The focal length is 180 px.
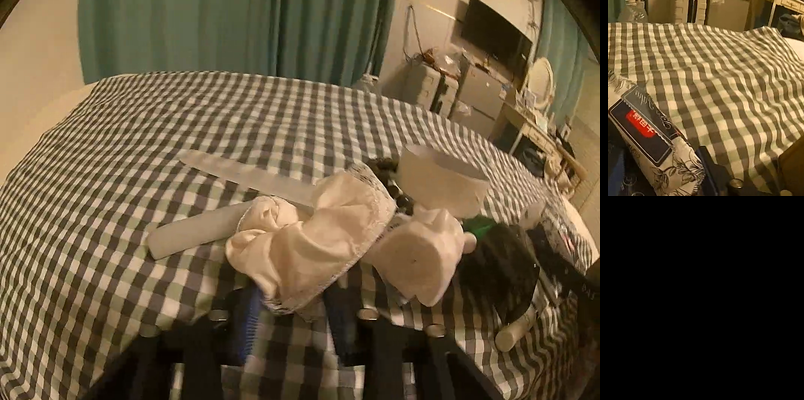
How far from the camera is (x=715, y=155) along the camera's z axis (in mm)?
140

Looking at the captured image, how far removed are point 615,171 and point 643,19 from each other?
4.563ft

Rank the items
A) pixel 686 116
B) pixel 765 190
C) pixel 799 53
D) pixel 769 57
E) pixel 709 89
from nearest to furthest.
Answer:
pixel 765 190
pixel 686 116
pixel 709 89
pixel 769 57
pixel 799 53

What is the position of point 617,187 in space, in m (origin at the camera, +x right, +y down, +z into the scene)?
(-0.043, 0.047, 0.074)

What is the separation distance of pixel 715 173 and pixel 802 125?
160 mm

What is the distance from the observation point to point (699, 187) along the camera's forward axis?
0.09 metres

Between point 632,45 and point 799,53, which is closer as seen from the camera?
point 632,45

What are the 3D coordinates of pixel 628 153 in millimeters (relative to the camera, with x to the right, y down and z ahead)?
(-46, 35, 97)

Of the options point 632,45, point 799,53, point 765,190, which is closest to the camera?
point 765,190

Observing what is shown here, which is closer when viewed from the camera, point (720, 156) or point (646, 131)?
point (646, 131)

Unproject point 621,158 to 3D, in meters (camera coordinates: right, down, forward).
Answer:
(-0.046, 0.034, 0.086)

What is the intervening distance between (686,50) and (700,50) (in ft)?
0.08

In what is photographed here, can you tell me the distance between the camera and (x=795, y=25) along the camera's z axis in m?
1.32

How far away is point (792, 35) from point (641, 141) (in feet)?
5.40

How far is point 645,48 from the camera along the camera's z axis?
0.24 m

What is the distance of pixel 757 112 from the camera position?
18.8 cm

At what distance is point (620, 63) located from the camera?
20.8 cm

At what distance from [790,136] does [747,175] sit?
3.04 inches

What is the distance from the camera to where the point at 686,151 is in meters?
0.09

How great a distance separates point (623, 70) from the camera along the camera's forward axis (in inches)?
7.87

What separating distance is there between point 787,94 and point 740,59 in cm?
8.7

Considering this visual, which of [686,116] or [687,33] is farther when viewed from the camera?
[687,33]

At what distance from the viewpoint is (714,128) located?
0.524 ft
